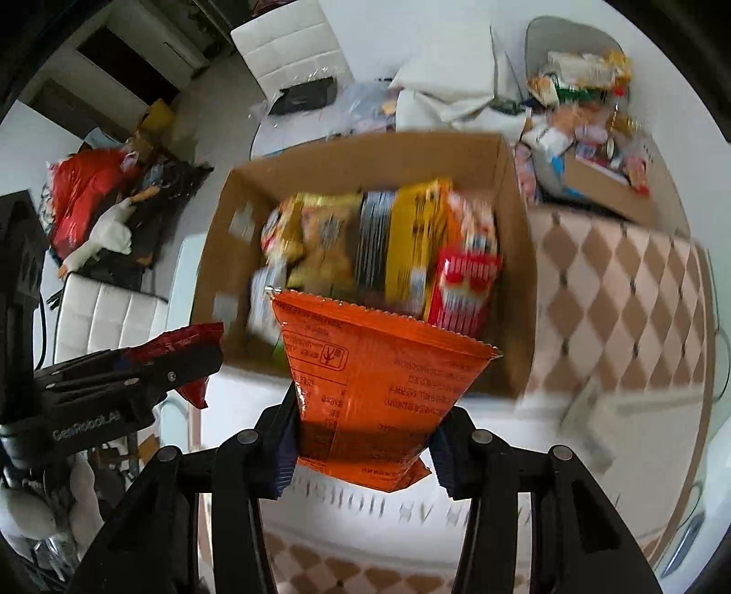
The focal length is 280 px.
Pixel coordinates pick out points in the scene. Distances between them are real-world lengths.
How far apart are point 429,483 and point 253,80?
9.489 feet

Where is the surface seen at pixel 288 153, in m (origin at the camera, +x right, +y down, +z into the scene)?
(-0.087, -0.179, 0.280)

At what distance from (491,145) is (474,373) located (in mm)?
257

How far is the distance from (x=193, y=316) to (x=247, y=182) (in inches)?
7.48

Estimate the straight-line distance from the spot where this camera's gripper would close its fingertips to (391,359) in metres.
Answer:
0.06

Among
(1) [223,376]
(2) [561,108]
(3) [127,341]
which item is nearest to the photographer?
(1) [223,376]

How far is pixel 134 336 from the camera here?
0.79 meters

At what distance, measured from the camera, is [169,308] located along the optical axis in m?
0.45

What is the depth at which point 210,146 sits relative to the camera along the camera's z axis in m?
1.64

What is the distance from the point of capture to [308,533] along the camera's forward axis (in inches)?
11.67

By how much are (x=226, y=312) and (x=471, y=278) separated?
11.17 inches

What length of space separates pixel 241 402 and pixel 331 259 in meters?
0.24

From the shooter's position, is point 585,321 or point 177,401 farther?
point 177,401

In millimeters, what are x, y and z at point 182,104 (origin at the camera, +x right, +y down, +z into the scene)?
(-2184, -2485, 2173)

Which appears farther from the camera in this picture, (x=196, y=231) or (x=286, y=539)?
(x=196, y=231)

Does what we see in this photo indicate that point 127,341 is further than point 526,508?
Yes

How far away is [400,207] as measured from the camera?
298 mm

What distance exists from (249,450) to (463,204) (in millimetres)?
284

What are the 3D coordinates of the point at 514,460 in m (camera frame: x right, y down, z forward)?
(0.042, 0.042, 0.062)

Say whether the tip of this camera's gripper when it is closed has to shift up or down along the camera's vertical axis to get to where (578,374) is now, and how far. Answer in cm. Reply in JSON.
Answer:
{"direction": "down", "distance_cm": 3.7}

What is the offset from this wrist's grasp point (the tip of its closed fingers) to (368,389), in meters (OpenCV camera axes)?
(0.000, -0.013, -0.047)

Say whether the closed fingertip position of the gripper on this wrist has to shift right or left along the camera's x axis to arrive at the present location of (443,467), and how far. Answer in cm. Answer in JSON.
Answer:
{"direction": "right", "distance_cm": 2.4}

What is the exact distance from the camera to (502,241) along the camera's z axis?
26.3 cm

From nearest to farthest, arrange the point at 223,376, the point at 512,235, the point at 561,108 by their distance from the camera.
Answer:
the point at 512,235
the point at 223,376
the point at 561,108

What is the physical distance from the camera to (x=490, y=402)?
0.901 ft

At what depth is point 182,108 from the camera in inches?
83.40

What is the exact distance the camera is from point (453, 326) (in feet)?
0.85
